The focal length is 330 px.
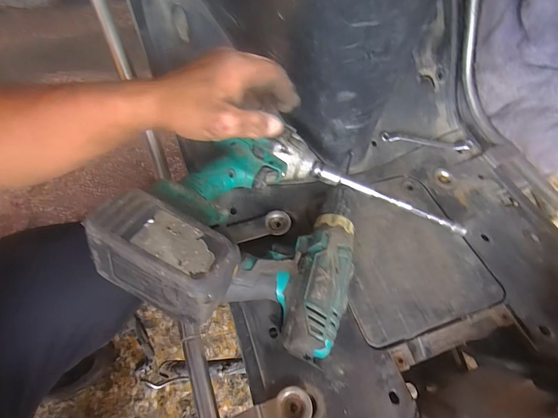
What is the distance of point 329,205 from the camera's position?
370 mm

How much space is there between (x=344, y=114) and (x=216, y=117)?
7.39 inches

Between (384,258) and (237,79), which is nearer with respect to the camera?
(237,79)

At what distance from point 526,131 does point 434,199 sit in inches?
6.40

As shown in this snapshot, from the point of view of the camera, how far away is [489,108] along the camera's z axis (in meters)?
0.502

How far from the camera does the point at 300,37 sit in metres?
0.328

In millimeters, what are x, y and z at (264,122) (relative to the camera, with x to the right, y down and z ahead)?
(-13, -77, 289)

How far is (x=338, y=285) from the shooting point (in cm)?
31.2

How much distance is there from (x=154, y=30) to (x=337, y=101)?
0.239m

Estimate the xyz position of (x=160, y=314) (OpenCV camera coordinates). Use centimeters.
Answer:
(-23.5, 21.0, 64.4)

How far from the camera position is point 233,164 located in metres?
0.345

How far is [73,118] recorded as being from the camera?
10.74 inches

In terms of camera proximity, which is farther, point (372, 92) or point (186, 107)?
point (372, 92)

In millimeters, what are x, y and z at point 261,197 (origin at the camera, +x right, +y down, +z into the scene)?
(-23, -15, 427)

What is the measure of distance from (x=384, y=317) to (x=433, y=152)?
271 mm

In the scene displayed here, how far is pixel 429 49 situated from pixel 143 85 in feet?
1.414

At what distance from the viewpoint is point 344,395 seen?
0.300 m

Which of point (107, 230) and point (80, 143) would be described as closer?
point (107, 230)

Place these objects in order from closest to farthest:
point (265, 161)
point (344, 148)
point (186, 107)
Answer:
point (186, 107) < point (265, 161) < point (344, 148)

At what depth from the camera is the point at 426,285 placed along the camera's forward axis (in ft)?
1.204

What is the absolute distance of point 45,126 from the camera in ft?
0.900

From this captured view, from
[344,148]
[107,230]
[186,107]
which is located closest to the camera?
[107,230]

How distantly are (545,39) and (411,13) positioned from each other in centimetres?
19.9
